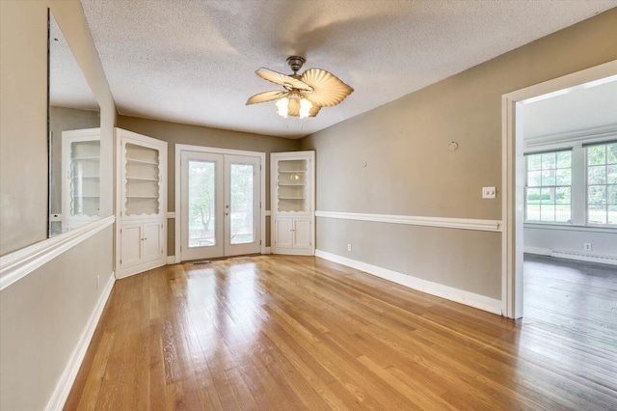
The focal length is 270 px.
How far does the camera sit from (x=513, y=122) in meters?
2.67

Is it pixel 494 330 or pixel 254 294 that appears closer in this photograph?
pixel 494 330

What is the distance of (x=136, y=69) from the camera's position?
120 inches

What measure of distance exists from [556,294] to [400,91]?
322cm

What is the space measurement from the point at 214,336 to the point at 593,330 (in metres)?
3.33

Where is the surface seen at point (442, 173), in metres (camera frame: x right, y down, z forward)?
(1.63, -0.39, 3.33)

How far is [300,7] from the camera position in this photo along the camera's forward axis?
2.04 m

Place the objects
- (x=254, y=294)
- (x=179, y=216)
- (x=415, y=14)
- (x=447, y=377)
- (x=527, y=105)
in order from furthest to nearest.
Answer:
(x=179, y=216) → (x=527, y=105) → (x=254, y=294) → (x=415, y=14) → (x=447, y=377)

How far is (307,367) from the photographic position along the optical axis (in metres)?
1.90

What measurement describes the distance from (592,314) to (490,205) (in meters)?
1.48

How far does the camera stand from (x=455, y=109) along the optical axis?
125 inches

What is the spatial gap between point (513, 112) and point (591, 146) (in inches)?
175

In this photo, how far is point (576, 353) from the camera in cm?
206

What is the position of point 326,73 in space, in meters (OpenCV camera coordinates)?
(0.15, -1.09, 2.27)

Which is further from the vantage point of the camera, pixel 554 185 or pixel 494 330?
pixel 554 185

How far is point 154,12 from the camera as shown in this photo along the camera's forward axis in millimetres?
2113

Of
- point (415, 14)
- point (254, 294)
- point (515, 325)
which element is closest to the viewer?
point (415, 14)

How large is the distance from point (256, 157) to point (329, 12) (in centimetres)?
402

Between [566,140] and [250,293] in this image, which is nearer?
[250,293]

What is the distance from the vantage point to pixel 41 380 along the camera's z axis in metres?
1.31

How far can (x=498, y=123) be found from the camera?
2.78 metres

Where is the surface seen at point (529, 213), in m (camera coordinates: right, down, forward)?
(5.12, 0.19, 6.33)

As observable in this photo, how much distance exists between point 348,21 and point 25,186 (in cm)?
231
